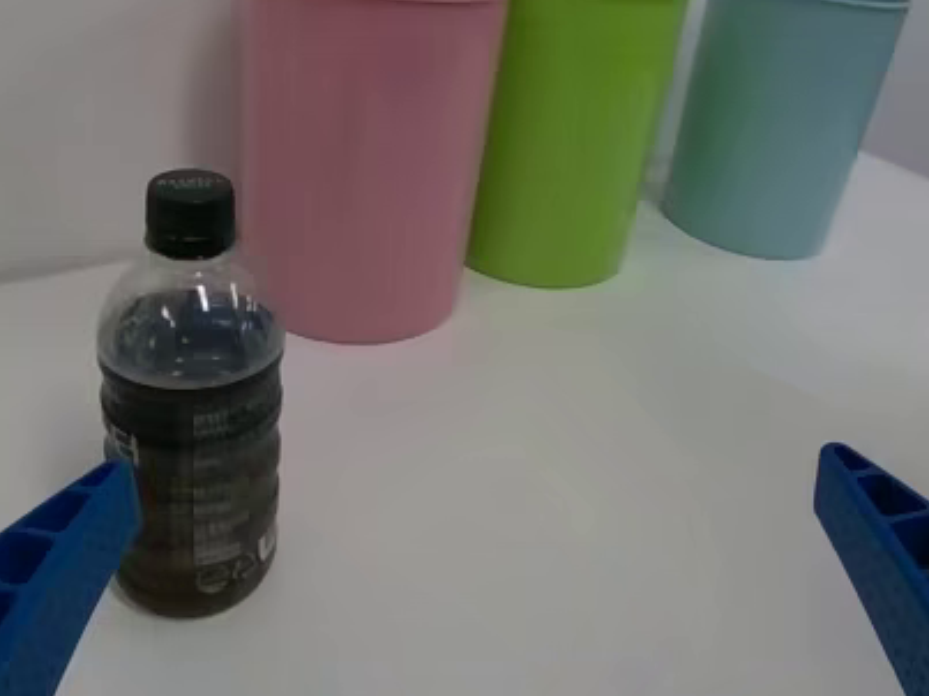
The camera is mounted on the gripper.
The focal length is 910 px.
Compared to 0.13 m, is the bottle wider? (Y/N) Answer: N
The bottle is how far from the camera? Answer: 0.324 m
